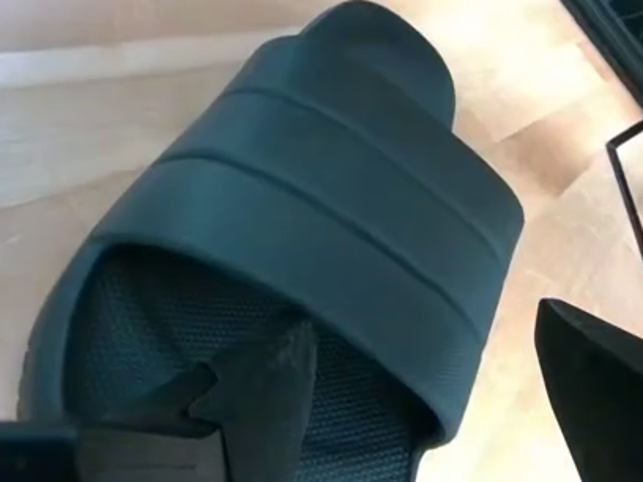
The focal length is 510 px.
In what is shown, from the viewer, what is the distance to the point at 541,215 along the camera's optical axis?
0.930 ft

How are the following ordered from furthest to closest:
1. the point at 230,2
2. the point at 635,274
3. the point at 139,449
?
1. the point at 635,274
2. the point at 230,2
3. the point at 139,449

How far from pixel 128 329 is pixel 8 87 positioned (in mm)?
79

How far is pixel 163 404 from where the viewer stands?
6.5cm

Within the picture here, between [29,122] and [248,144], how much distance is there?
0.070 meters

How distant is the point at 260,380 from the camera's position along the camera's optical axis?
7.9 centimetres

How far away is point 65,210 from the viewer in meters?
0.140

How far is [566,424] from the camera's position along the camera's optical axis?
3.48 inches

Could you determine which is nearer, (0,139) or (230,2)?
(0,139)

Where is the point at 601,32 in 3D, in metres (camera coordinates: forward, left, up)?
(0.509, -0.297, 0.222)

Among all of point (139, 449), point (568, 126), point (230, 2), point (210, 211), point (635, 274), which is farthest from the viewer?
point (568, 126)

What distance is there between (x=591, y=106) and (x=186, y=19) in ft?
1.200

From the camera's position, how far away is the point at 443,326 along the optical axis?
119 mm

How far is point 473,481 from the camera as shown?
0.172 metres

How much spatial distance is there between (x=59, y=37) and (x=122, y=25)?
0.023 metres

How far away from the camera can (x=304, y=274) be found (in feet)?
0.354

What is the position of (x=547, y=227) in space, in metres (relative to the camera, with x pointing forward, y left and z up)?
(0.280, -0.129, 0.008)

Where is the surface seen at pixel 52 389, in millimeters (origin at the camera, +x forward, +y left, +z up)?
(110, 55, -31)

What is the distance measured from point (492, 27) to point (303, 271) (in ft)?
1.116

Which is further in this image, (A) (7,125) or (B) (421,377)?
(A) (7,125)

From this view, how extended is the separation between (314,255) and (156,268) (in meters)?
0.043

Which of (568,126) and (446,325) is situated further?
(568,126)

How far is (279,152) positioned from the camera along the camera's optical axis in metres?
0.118
